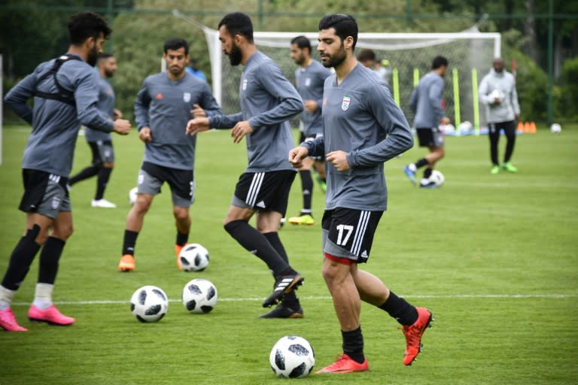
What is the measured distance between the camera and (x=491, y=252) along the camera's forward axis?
22125 millimetres

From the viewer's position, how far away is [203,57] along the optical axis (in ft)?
260

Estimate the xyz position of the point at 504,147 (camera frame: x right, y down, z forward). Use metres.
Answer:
(6.13, -1.27, 56.00)

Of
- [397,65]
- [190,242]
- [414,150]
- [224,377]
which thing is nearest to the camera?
[224,377]

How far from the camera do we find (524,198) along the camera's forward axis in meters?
33.0

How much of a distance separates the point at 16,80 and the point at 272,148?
57.3 meters

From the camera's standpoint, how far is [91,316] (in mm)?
15547

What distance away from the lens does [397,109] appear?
1195cm

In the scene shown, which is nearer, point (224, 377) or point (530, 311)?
point (224, 377)

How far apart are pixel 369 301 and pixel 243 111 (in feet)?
13.6

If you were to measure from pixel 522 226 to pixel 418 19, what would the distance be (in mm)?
51112

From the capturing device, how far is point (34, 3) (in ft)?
251

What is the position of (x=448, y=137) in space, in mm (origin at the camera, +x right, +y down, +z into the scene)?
(5527, -1912, 68125)

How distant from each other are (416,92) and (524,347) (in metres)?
24.8

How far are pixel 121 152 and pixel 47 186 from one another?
129ft

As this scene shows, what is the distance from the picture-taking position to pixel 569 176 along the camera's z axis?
4031 centimetres

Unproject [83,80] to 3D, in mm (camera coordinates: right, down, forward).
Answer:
(-1497, -813, 14336)

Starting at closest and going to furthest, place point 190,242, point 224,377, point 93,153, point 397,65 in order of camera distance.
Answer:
point 224,377
point 190,242
point 93,153
point 397,65

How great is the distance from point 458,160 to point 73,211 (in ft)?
67.8

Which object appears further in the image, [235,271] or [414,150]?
[414,150]

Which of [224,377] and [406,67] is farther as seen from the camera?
[406,67]

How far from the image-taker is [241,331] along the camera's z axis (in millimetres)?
14523

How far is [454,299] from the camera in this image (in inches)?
664
